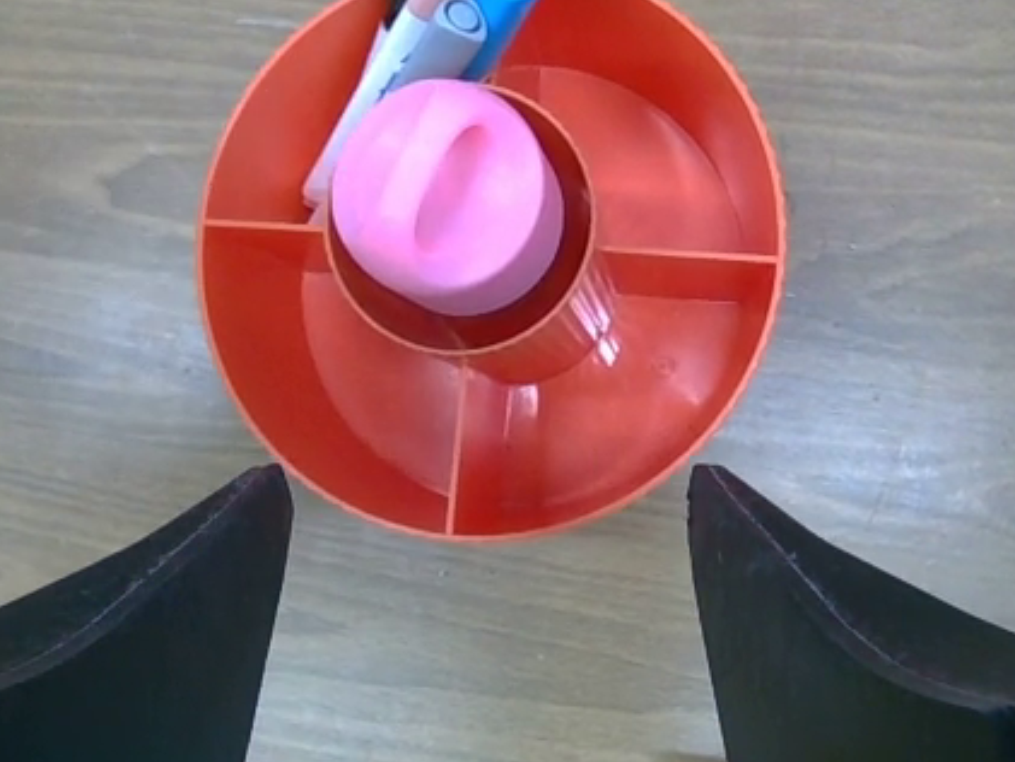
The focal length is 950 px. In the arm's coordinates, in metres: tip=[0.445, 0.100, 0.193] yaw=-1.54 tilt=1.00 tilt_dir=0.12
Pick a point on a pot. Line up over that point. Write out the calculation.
Pot: at (471, 500)
Spot straight below the gripper: (574, 483)
Gap right in the picture: about -0.022 m
Gap up in the picture: about -0.003 m
Picture right, in the arm's axes = (cos(yaw), sin(yaw)) = (cos(-1.54), sin(-1.54)) = (0.031, -1.000)
Picture up, in the arm's axes = (-sin(yaw), cos(yaw)) = (1.000, 0.031)
Move = gap right * picture right + gap up * picture up = -0.022 * (0.031, -1.000) + (-0.003) * (1.000, 0.031) = (-0.004, 0.022) m
Goal = tip + move = (0.445, 0.100) + (-0.004, 0.022) = (0.441, 0.122) m
Length of the move = sqrt((-0.004)^2 + 0.022^2) = 0.022 m
Lined up before moving (within 0.02 m)? 0.022 >= 0.02, so no
